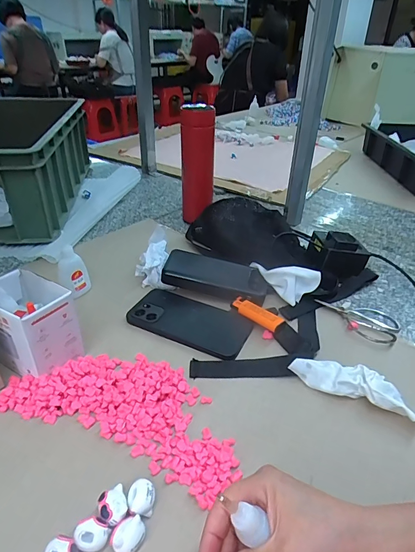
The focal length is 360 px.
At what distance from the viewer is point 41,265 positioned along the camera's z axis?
0.62 m

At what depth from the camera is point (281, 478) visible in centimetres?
25.8

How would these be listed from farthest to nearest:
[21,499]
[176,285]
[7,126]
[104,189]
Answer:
[7,126] > [104,189] > [176,285] > [21,499]

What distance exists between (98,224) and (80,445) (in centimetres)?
49.5

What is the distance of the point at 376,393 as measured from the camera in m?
0.38

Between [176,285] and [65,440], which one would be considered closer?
[65,440]

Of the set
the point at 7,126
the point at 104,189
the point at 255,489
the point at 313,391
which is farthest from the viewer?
the point at 7,126

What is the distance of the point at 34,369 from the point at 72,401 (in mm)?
58

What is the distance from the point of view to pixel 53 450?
349mm

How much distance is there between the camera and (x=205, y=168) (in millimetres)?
722

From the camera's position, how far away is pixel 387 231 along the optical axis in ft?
2.56

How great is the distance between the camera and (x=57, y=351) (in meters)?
0.41

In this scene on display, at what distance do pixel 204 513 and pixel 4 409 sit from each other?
23.2 cm

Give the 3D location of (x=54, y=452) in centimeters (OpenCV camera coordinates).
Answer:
(-14.6, 16.9, 34.7)

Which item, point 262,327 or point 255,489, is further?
point 262,327

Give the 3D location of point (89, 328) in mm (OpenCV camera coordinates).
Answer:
(-159, 70, 488)

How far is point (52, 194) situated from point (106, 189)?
0.686 ft

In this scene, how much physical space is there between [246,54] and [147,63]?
5.634 feet

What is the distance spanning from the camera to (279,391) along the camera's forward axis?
41.3 cm

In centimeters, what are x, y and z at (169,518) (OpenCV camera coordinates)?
(-3.2, 20.3, 30.2)

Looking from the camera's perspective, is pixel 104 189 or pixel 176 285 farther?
pixel 104 189

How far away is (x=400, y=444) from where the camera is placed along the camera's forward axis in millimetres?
365

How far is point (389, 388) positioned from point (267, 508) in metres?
0.22
